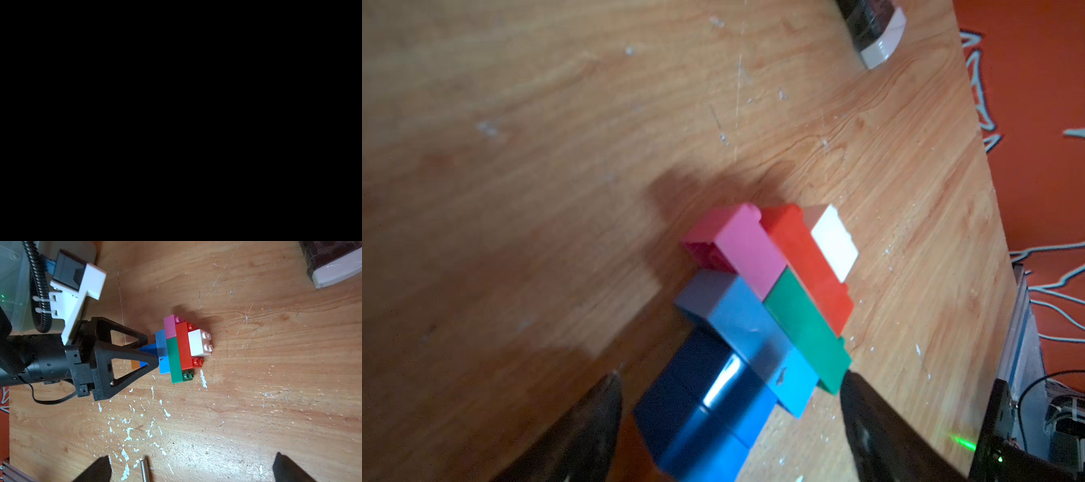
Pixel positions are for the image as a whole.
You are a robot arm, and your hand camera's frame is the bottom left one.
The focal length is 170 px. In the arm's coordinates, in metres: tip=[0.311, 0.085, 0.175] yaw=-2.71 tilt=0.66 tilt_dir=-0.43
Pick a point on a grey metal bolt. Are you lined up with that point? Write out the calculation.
Grey metal bolt: at (146, 480)
Going straight down, the gripper lands at: (245, 409)
Gap right in the picture ≈ -0.167 m
Gap up in the picture ≈ -0.133 m
Picture right, in the arm's axes = (cos(yaw), sin(yaw)) = (cos(-2.71), sin(-2.71)) = (-0.908, -0.418)
Picture up, in the arm's axes = (-sin(yaw), cos(yaw)) = (0.418, -0.908)
Move = gap right * picture right + gap up * picture up = -0.167 * (-0.908, -0.418) + (-0.133) * (0.418, -0.908) = (0.096, 0.191) m
Goal = tip + move = (0.311, 0.085) + (0.096, 0.191) = (0.407, 0.276) m
Length of the move = sqrt(0.096^2 + 0.191^2) = 0.214 m
Lined up (within 0.02 m)? 0.214 >= 0.02, so no
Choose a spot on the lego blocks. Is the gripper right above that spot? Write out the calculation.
Lego blocks: at (180, 348)
Going straight down, the gripper lands at: (245, 409)
Gap right in the picture ≈ -0.084 m
Gap up in the picture ≈ 0.080 m
Picture right, in the arm's axes = (cos(yaw), sin(yaw)) = (cos(-2.71), sin(-2.71)) = (-0.908, -0.418)
Picture up, in the arm's axes = (-sin(yaw), cos(yaw)) = (0.418, -0.908)
Move = gap right * picture right + gap up * picture up = -0.084 * (-0.908, -0.418) + 0.080 * (0.418, -0.908) = (0.110, -0.038) m
Goal = tip + move = (0.311, 0.085) + (0.110, -0.038) = (0.421, 0.047) m
Length of the move = sqrt(0.110^2 + (-0.038)^2) = 0.116 m
Lined up (within 0.02 m)? 0.116 >= 0.02, so no
